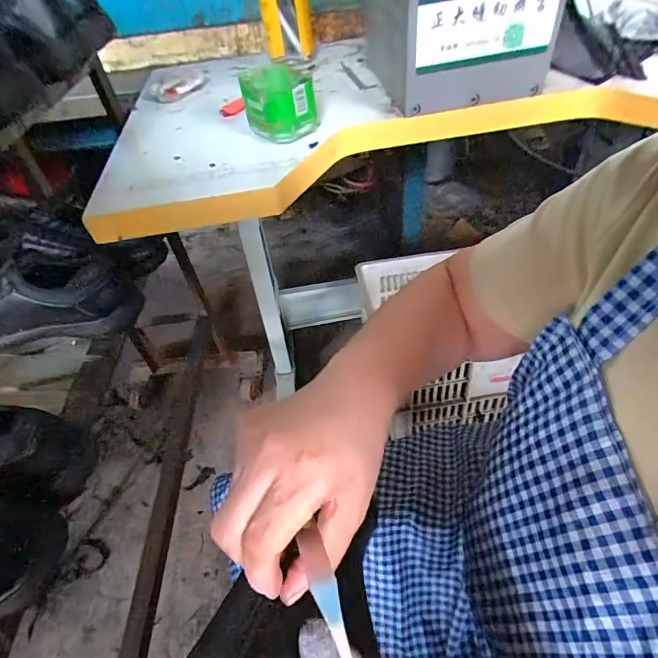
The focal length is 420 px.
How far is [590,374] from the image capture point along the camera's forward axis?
0.755ft

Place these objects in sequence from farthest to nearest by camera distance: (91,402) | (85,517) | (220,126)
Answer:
(91,402), (85,517), (220,126)

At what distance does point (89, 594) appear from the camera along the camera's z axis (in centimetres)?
88.0

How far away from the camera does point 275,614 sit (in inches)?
8.46

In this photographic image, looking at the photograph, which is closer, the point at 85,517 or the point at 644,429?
the point at 644,429

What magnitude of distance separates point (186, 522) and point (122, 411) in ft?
1.218

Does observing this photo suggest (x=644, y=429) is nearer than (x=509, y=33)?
Yes

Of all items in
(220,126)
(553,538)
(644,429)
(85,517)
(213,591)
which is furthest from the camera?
(85,517)

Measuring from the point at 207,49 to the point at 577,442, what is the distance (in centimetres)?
116.1

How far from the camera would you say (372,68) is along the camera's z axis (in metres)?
0.711

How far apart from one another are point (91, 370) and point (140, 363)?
0.122 m

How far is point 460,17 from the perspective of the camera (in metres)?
0.485

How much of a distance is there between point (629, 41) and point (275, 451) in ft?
2.635

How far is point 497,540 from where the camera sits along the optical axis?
10.63 inches

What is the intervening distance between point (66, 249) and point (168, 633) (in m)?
0.748

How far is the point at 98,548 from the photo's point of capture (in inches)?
37.48

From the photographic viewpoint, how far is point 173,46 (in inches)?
39.54

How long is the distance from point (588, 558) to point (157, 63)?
1.268 m

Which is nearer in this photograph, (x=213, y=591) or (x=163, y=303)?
(x=213, y=591)

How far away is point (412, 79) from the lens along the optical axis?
52.5 centimetres

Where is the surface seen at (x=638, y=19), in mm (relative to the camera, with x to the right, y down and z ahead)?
(469, -469, 637)

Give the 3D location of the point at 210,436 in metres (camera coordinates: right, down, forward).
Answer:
(-0.316, 0.287, 1.123)

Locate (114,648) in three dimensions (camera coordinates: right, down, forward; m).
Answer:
(-0.424, 0.630, 0.829)
